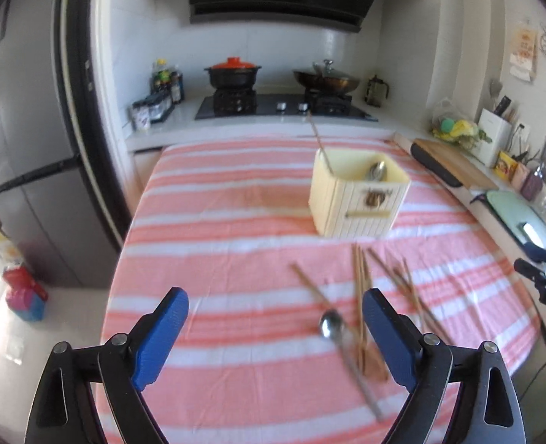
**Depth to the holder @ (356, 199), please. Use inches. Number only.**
14.4

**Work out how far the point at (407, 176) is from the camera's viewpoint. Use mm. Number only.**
376

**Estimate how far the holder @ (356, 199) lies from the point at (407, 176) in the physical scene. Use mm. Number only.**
120

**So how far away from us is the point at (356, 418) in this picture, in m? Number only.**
0.194

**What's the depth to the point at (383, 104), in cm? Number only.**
114.1

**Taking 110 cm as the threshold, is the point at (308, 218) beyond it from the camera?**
no

